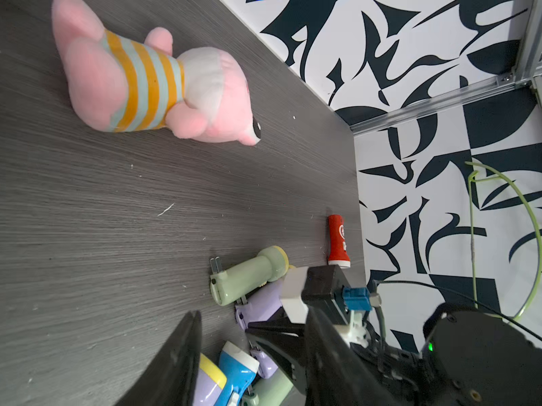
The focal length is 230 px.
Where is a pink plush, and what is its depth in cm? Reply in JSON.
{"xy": [148, 84], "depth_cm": 18.7}
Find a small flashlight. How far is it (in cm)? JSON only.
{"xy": [336, 242], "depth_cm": 53.4}
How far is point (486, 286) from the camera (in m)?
0.598
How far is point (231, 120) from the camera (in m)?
0.245
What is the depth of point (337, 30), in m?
0.475
